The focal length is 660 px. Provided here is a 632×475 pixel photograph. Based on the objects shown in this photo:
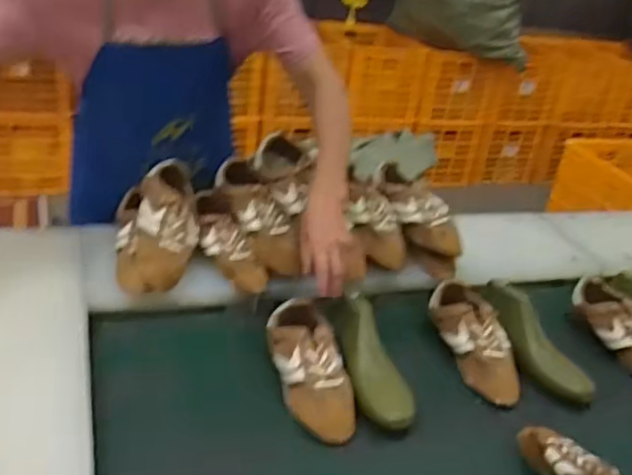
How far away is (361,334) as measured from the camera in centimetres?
100.0

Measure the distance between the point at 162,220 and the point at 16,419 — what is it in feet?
1.31

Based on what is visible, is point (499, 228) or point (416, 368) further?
point (499, 228)

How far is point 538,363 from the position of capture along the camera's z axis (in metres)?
1.07

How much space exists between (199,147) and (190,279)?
0.853 feet

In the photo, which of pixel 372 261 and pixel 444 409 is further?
pixel 372 261

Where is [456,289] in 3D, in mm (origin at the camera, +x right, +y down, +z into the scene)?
(249, 92, 1174)

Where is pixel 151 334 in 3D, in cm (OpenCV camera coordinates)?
(-25.3, 14.9, 101.9)

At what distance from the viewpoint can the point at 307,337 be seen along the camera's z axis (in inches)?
38.00

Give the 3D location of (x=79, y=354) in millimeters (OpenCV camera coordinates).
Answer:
(-336, 167, 943)

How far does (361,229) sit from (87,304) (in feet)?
1.56

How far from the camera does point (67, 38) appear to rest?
101.2 cm

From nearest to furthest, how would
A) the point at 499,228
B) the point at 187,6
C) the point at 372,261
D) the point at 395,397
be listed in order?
the point at 395,397 < the point at 187,6 < the point at 372,261 < the point at 499,228

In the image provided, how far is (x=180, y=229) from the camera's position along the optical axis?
1116mm

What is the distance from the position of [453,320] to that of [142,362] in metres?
0.50

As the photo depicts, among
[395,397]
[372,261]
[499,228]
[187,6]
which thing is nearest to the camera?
[395,397]

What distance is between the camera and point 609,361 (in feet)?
3.78

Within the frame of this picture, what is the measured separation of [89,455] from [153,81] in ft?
2.06

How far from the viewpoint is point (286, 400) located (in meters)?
0.96

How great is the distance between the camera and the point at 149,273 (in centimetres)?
106.7

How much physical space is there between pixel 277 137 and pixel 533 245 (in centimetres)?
59.5

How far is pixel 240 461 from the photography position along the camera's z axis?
0.91 m

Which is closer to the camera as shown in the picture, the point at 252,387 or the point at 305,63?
the point at 252,387
